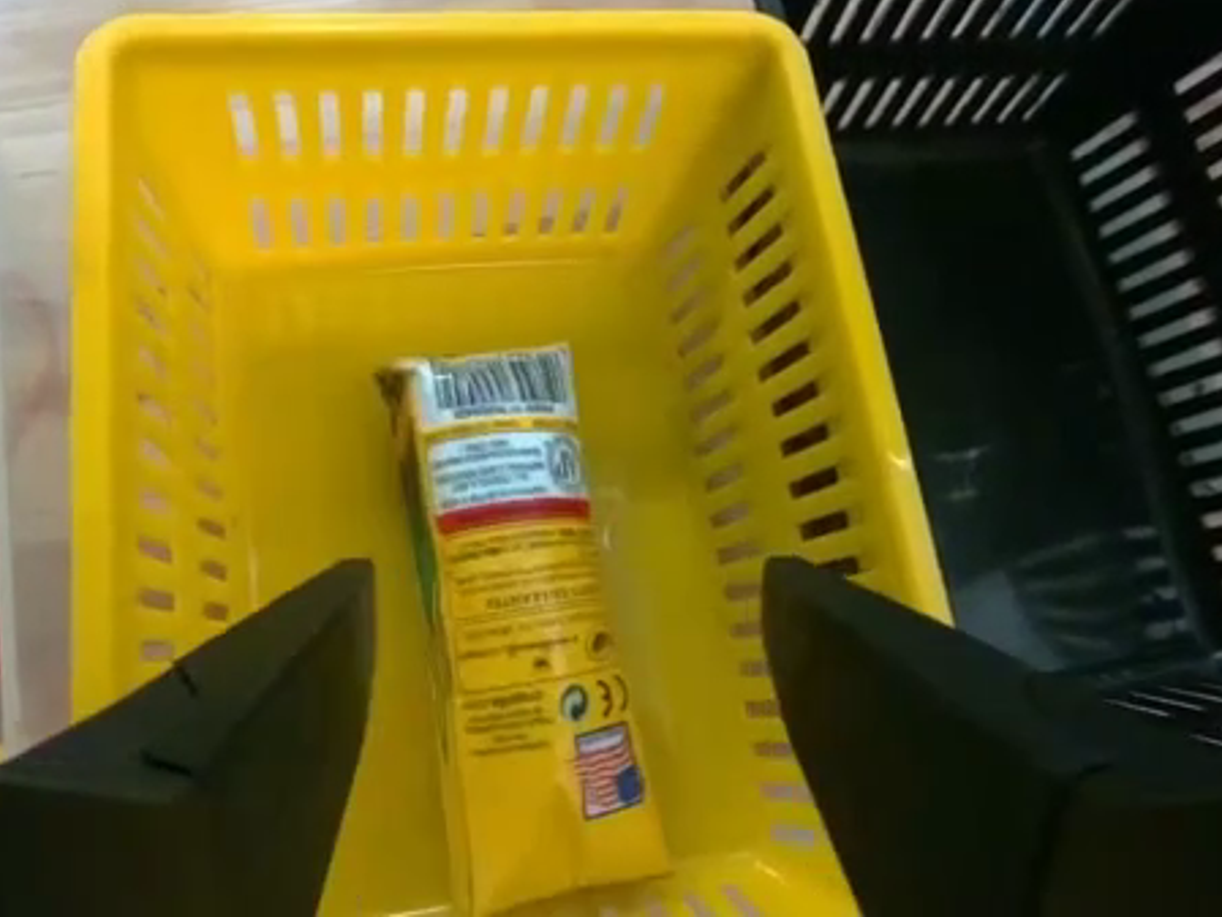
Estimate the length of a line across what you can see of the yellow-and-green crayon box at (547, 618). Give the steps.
Real span ≈ 2.9 cm
Edges: (440, 639), (608, 607)
Span in the image = sqrt((608 - 440)^2 + (639 - 607)^2) = 171 px
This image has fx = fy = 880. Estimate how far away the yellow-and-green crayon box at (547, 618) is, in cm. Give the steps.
Depth = focal length * real span / span in the image = 880 * 2.9 / 171 = 14.9 cm
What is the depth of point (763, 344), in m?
0.147
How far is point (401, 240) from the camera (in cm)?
17.2
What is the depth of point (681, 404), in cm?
17.7
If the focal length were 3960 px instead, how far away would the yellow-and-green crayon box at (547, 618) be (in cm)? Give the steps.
Depth = focal length * real span / span in the image = 3960 * 2.9 / 171 = 67.2 cm
